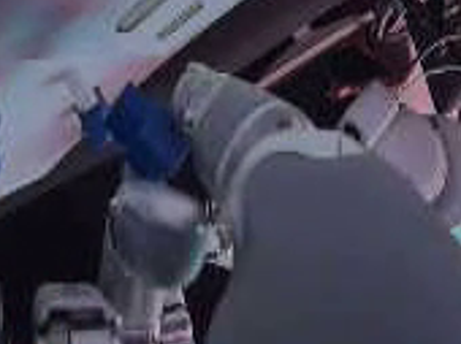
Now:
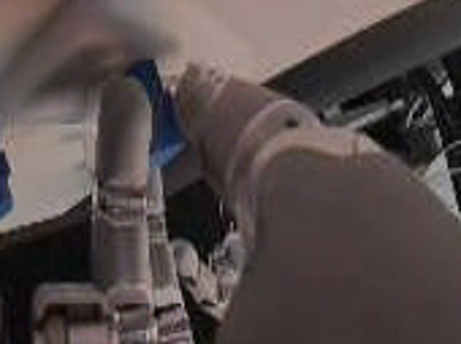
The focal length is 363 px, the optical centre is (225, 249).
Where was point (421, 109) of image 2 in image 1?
[393, 19]
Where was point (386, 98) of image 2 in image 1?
[356, 13]
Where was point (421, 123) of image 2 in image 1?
[394, 34]
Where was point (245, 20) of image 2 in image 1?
out of view
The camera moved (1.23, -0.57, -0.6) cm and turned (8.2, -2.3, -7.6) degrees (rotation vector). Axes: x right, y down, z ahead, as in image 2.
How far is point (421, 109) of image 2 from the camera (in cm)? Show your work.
In image 1: (393, 19)
Lens distortion: too large to triangulate
Depth by eye ≈ 127.1 cm
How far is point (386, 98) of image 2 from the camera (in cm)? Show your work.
In image 1: (356, 13)
Lens distortion: too large to triangulate
Depth by eye ≈ 129.1 cm
